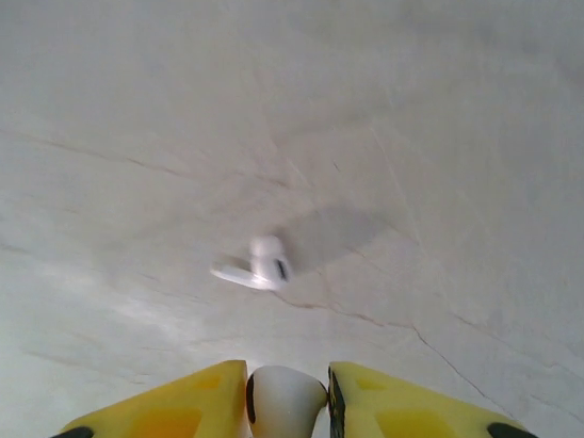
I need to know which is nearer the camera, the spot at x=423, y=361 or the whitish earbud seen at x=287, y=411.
The whitish earbud seen at x=287, y=411 is closer.

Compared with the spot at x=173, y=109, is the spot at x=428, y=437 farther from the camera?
No

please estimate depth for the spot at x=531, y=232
Close to 0.172 metres.

